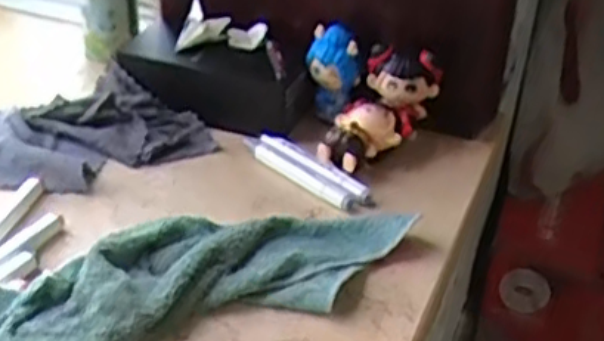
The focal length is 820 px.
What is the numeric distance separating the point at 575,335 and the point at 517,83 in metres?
0.402

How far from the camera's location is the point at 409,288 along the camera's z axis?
635 mm

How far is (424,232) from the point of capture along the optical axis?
68.7 cm

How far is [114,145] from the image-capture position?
77.0 cm

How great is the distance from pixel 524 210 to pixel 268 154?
2.081 ft

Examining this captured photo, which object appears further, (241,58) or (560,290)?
(560,290)

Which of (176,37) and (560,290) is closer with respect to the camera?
(176,37)

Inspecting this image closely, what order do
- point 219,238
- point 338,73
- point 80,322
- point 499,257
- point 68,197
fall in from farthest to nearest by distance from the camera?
point 499,257, point 338,73, point 68,197, point 219,238, point 80,322

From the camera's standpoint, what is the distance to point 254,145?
0.799m

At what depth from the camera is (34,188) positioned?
0.713 meters

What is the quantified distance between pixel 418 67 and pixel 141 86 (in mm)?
277

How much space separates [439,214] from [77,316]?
328mm

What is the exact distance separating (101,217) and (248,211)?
0.126 meters

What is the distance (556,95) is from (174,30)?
2.405 feet

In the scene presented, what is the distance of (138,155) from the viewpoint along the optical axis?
2.508 feet

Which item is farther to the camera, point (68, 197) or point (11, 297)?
point (68, 197)

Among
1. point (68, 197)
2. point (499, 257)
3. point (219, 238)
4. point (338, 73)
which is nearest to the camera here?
point (219, 238)

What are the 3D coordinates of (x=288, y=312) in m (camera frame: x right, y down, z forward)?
(-0.010, 0.104, 0.601)

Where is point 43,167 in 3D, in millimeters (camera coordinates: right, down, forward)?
(-228, -3, 728)

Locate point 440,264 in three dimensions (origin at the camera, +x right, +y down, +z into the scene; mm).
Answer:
(114, 77, 671)

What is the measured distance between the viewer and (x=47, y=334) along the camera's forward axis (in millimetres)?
536

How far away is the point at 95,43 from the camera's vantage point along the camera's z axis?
0.934 m

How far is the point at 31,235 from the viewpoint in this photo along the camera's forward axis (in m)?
0.634
